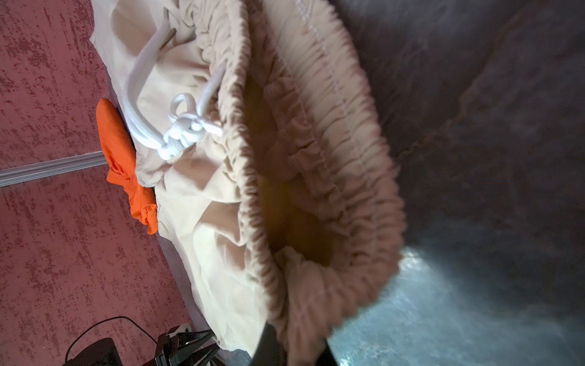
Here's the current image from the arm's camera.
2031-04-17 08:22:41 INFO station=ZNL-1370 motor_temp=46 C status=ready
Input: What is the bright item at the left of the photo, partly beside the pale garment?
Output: A piece of orange fabric
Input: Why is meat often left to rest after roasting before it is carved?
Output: Resting helps the meat hold on to its juices, so less liquid runs out when it is cut.
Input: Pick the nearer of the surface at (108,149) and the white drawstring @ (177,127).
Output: white drawstring @ (177,127)
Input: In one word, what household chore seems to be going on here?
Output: Laundry
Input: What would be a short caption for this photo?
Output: Gripper handling beige drawstring clothing
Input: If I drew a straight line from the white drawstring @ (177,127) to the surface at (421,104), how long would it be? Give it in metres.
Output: 0.125
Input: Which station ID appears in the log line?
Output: ZNL-1370
